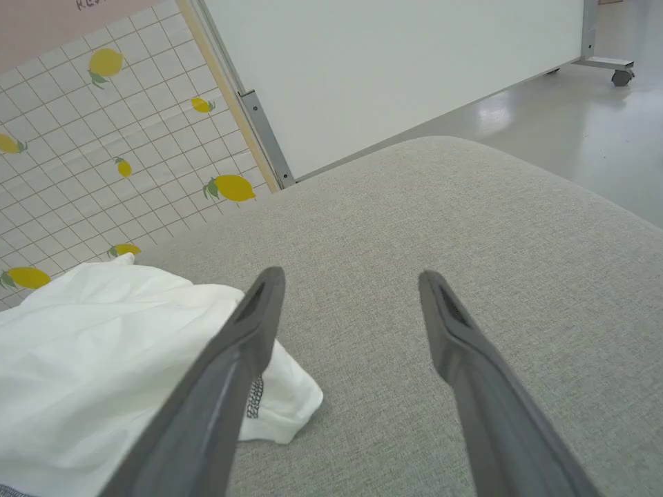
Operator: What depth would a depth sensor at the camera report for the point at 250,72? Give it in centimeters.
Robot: 95.0 cm, roughly.
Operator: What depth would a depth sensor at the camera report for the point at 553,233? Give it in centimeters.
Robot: 26.2 cm, roughly.
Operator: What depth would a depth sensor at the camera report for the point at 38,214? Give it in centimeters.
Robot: 82.9 cm, roughly.
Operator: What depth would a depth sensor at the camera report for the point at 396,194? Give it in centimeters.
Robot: 36.0 cm, roughly.
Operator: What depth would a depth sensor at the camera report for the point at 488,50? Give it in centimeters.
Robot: 108.0 cm, roughly.
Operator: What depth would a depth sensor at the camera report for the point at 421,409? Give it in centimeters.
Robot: 19.1 cm, roughly.
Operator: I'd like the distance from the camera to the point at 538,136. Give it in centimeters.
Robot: Maybe 104.2 cm.
